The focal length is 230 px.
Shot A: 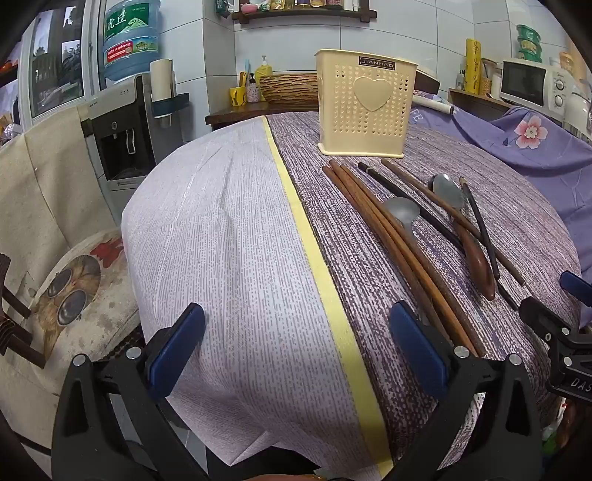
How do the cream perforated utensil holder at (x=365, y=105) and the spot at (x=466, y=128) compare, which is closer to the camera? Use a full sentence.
The nearer to the camera, of the cream perforated utensil holder at (x=365, y=105) and the spot at (x=466, y=128), is the cream perforated utensil holder at (x=365, y=105).

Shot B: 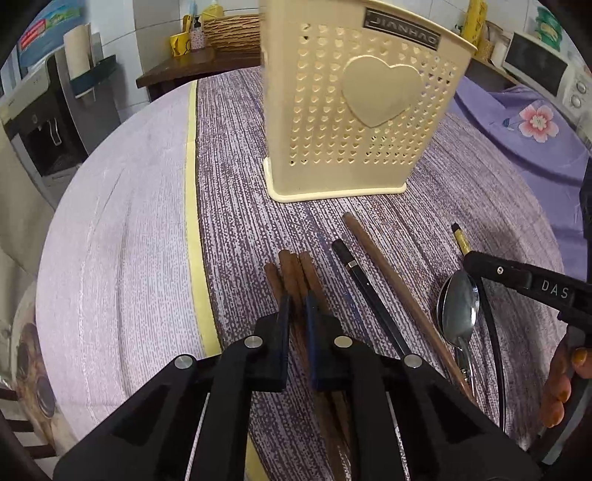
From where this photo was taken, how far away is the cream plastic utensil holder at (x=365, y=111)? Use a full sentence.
From where the picture was taken, the cream plastic utensil holder at (x=365, y=111) is about 12.4cm away.

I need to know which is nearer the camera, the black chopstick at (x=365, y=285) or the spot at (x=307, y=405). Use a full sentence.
Of the black chopstick at (x=365, y=285) and the spot at (x=307, y=405), the shallower in depth is the spot at (x=307, y=405).

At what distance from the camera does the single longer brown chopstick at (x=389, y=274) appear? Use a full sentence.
From the look of it, the single longer brown chopstick at (x=389, y=274) is 15.1cm from the camera.

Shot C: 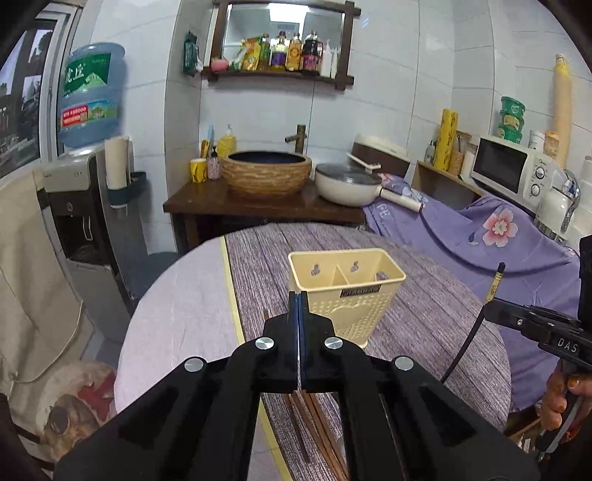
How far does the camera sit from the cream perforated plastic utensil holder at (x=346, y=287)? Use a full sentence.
The estimated depth of the cream perforated plastic utensil holder at (x=346, y=287) from the camera is 24.7cm.

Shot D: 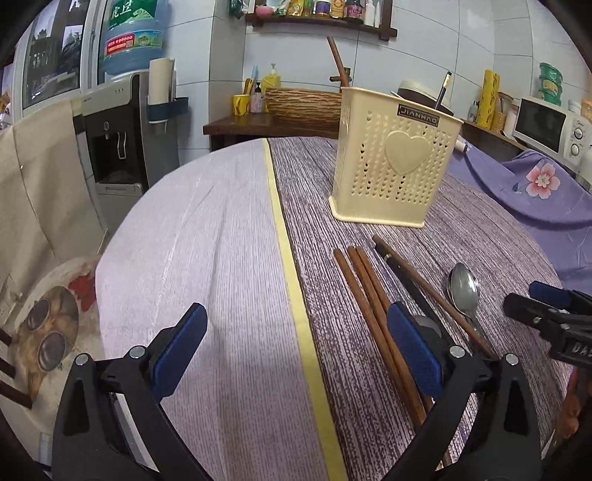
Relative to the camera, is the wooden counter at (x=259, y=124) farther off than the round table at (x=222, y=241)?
yep

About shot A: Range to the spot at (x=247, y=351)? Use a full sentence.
The spot at (x=247, y=351) lies at roughly 10.1cm from the camera.

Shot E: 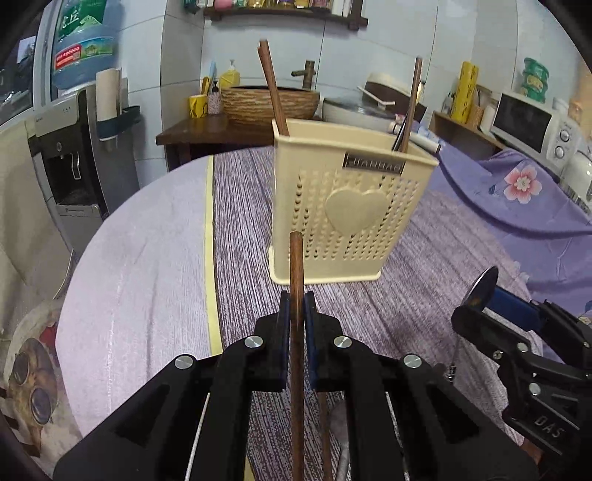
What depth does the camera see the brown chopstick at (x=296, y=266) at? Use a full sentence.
Along the camera's viewing axis, the brown chopstick at (x=296, y=266) is 12.1cm out.

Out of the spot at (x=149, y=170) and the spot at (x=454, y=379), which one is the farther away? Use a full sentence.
Checking the spot at (x=149, y=170) against the spot at (x=454, y=379), the farther from the camera turns out to be the spot at (x=149, y=170).

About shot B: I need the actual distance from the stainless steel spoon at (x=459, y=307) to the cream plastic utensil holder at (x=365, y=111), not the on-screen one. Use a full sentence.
The distance of the stainless steel spoon at (x=459, y=307) from the cream plastic utensil holder at (x=365, y=111) is about 14.4cm.

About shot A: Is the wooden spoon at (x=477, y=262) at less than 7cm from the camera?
nope

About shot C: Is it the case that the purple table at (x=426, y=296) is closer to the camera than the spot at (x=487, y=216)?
yep

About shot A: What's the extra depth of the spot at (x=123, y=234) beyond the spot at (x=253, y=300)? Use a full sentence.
Depth-wise, the spot at (x=123, y=234) exceeds the spot at (x=253, y=300) by 7.4cm.

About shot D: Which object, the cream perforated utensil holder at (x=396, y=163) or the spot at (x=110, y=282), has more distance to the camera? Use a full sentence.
From the camera's viewpoint, the farther of the cream perforated utensil holder at (x=396, y=163) and the spot at (x=110, y=282) is the cream perforated utensil holder at (x=396, y=163).

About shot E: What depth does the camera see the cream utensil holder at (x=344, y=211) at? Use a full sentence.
The cream utensil holder at (x=344, y=211) sits 18.7cm from the camera.

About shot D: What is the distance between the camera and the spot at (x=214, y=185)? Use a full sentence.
From where the picture was taken, the spot at (x=214, y=185) is about 32.1cm away.

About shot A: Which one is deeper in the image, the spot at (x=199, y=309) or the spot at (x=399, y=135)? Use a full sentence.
Of the spot at (x=399, y=135) and the spot at (x=199, y=309), the one with the larger depth is the spot at (x=399, y=135).

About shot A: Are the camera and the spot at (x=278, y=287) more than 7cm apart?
yep

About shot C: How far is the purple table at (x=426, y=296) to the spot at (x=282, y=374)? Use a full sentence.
The actual distance between the purple table at (x=426, y=296) and the spot at (x=282, y=374) is close to 50.4cm.

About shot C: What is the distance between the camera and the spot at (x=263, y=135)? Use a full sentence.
Seen from the camera, the spot at (x=263, y=135) lies at a depth of 110.6cm.

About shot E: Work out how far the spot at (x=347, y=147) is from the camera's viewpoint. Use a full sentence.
The picture puts the spot at (x=347, y=147) at a depth of 14.7cm.

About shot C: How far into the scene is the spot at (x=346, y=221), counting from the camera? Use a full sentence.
The spot at (x=346, y=221) lies at roughly 86.1cm from the camera.

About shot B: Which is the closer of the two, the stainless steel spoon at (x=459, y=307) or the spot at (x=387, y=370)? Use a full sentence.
Between the stainless steel spoon at (x=459, y=307) and the spot at (x=387, y=370), the lens is nearest to the spot at (x=387, y=370).

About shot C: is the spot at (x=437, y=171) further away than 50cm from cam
yep

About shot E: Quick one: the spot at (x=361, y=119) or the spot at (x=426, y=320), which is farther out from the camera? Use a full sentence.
Between the spot at (x=361, y=119) and the spot at (x=426, y=320), the one that lies farther from the camera is the spot at (x=361, y=119).

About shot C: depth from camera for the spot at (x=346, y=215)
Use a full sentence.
The estimated depth of the spot at (x=346, y=215) from the camera is 84.9cm.

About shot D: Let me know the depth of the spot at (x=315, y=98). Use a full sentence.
The scene depth at the spot at (x=315, y=98) is 69.1cm.

